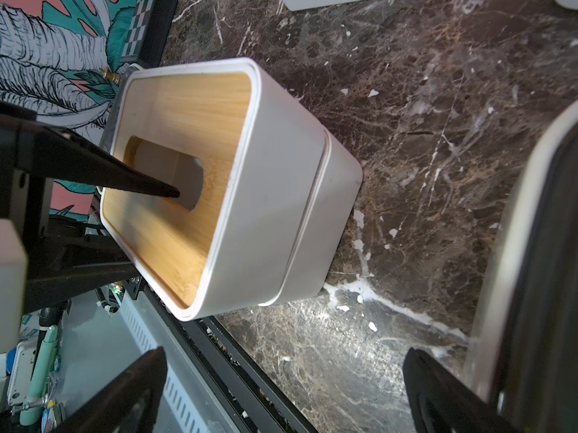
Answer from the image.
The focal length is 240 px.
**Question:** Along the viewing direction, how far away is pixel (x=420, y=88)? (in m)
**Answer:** 0.19 m

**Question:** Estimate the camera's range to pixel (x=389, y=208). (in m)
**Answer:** 0.19 m

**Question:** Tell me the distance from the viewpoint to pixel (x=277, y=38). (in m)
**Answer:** 0.29 m

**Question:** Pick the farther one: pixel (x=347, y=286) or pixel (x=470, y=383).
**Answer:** pixel (x=347, y=286)

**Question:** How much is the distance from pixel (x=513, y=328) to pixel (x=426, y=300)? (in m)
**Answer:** 0.08 m

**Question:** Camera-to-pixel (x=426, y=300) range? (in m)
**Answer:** 0.16 m

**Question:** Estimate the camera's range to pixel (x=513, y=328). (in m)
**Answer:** 0.09 m

